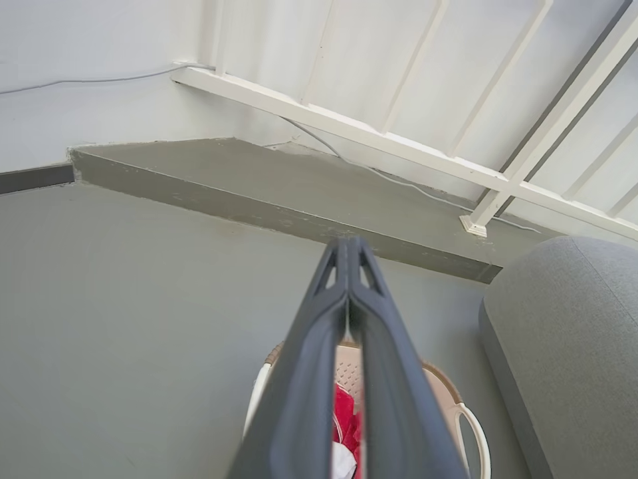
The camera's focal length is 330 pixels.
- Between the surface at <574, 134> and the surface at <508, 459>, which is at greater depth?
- Of the surface at <574, 134> and the surface at <508, 459>, the more distant from the viewpoint is the surface at <574, 134>.
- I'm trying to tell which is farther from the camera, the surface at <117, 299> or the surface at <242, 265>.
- Ranking the surface at <117, 299> and the surface at <242, 265> by depth, the farther comes out as the surface at <242, 265>.
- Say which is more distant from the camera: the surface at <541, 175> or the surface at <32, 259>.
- Comparing the surface at <541, 175> with the surface at <32, 259>, the object at greater depth is the surface at <541, 175>.
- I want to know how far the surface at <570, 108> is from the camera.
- Seen from the camera, the surface at <570, 108> lies at a depth of 693 mm.
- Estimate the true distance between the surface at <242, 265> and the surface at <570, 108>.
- The segment joining the surface at <242, 265> and the surface at <570, 108> has a length of 816 mm.
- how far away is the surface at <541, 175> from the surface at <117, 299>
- Taking depth into account, the surface at <117, 299> and the surface at <541, 175> are 1190 mm apart.
